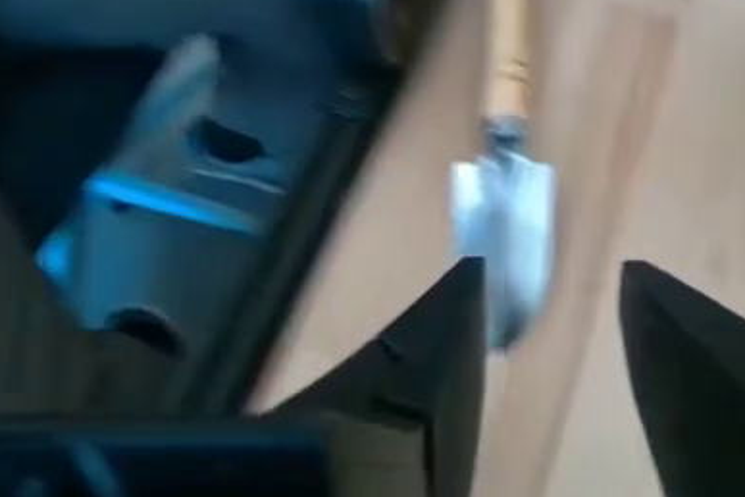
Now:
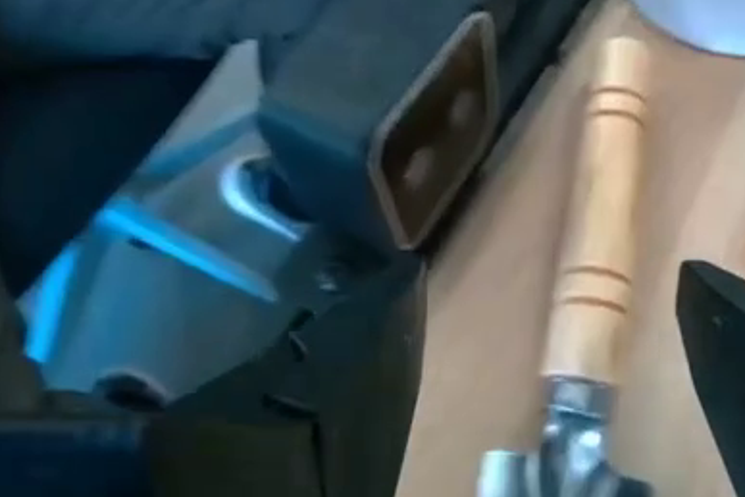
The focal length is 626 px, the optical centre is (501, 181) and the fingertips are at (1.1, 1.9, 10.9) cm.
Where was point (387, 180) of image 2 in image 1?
[388, 16]
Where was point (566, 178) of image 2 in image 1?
[486, 19]
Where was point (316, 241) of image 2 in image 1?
[335, 72]
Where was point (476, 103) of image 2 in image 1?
out of view
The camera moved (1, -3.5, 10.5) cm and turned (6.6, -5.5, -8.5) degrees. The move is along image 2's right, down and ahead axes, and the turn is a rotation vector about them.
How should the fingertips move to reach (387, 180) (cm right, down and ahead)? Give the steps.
Same point in image 1: (388, 16)
Lens distortion: small
With the camera's turn undone = (388, 16) rotated by (-6.6, 5.5, 8.5) degrees = (470, 82)
Shift in y = 82 - 180 = -98 px
Pixels from centre = 82 - 181 = -99 px
Depth = (focal length * move down - pixels from centre * move ahead) / shift = (626 * (-3.5) - (-99) * 10.5) / (-98) = (-2191 - (-1039.5)) / (-98) = -1151.5 / (-98) = 11.8 cm
Right of the camera = (x - centre x) * depth / focal length = (387 - 501) * 11.8 / 626 = -2.1 cm
Down from the camera = (y - centre y) * depth / focal length = (180 - 181) * 11.8 / 626 = 0.0 cm
From the fingertips = (right, down, depth) - fingertips = (-2.1, 0.0, 11.8) - (1.1, 1.9, 10.9) = (-3.2, -1.9, 0.9) cm
Is that point where the fingertips would close? maybe
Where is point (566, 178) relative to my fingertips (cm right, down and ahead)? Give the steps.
Same point in image 1: (486, 19)
Lens distortion: small
With the camera's turn undone = (486, 19) rotated by (-6.6, 5.5, 8.5) degrees = (564, 97)
Shift in y = 97 - 178 = -81 px
Pixels from centre = 97 - 181 = -84 px
Depth = (focal length * move down - pixels from centre * move ahead) / shift = (626 * (-3.5) - (-84) * 10.5) / (-81) = (-2191 - (-882)) / (-81) = -1309 / (-81) = 16.2 cm
Right of the camera = (x - centre x) * depth / focal length = (566 - 501) * 16.2 / 626 = 1.7 cm
Down from the camera = (y - centre y) * depth / focal length = (178 - 181) * 16.2 / 626 = -0.1 cm
From the fingertips = (right, down, depth) - fingertips = (1.7, -0.1, 16.2) - (1.1, 1.9, 10.9) = (0.6, -2.0, 5.3) cm
Is that point where the fingertips would close? no
